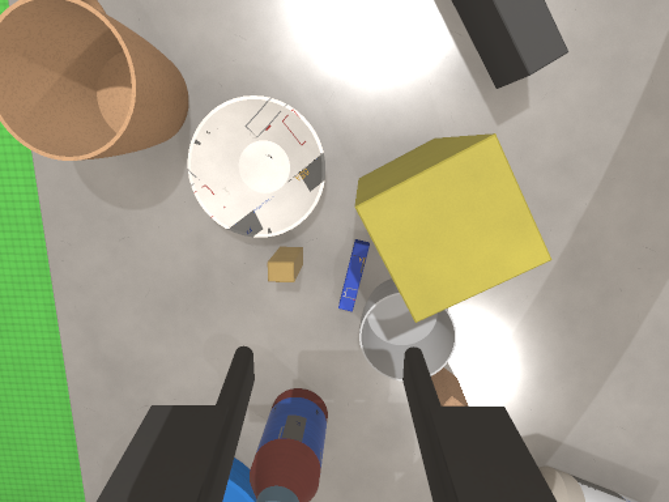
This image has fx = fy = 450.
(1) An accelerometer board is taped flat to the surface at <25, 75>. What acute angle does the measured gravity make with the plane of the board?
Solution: 3°
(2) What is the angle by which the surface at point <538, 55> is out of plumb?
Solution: 90°
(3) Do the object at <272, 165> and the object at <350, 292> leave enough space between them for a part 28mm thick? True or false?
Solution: True
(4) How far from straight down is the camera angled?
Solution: 14°
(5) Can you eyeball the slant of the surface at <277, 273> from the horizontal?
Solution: 1°
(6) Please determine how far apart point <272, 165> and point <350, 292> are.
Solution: 120mm
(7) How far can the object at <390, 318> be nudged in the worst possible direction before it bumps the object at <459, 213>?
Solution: 23mm
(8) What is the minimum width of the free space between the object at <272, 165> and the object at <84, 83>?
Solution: 16mm
